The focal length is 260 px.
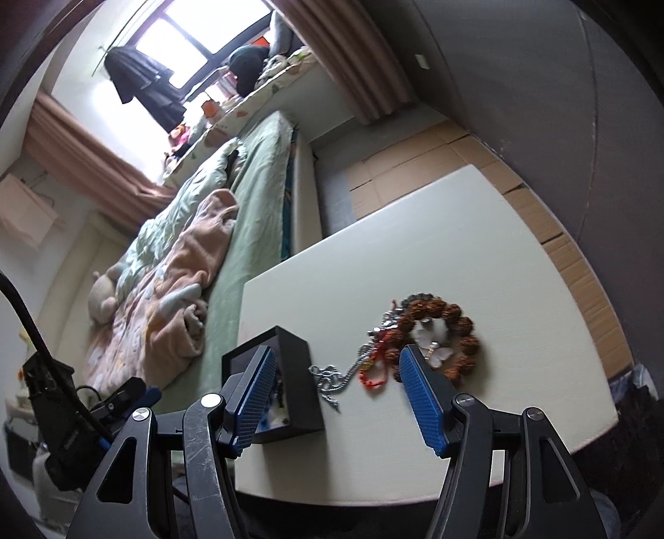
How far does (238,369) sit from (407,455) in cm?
23.3

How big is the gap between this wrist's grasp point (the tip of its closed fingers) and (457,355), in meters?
0.139

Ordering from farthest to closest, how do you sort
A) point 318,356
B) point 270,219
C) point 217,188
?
1. point 217,188
2. point 270,219
3. point 318,356

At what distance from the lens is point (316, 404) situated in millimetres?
258

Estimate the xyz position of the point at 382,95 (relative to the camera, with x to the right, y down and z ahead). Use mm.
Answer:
(282, -1159, 1219)

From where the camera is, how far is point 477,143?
895mm

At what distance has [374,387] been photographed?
0.241 m

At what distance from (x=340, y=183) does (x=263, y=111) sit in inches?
31.12

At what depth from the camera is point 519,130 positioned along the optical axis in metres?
0.529

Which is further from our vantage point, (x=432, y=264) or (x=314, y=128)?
(x=314, y=128)

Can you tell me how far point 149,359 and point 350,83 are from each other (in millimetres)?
1608

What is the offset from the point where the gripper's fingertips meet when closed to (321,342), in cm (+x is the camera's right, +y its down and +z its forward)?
(-1.9, 3.3, 17.8)

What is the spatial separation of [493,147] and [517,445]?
113.2 cm

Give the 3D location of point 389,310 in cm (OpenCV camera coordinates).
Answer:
(5.9, 2.7, 27.6)

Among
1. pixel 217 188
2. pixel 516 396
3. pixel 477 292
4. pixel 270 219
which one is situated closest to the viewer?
pixel 516 396

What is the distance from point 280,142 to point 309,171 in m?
0.247

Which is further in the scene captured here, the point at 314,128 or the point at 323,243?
the point at 314,128

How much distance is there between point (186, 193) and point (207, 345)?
0.784 m

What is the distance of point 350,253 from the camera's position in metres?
0.350

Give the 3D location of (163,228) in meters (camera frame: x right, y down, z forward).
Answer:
(-0.833, -0.277, 1.013)

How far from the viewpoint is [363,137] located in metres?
1.435

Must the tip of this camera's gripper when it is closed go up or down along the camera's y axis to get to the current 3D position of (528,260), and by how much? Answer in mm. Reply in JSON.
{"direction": "up", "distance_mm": 62}

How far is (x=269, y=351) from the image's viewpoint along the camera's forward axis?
4.41 inches

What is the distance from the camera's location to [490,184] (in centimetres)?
26.6

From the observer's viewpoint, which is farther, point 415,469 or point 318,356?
point 318,356

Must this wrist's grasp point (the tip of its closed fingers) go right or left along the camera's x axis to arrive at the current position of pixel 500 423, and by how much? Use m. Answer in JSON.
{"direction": "right", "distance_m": 0.055}

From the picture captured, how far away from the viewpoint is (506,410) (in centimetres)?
15.8
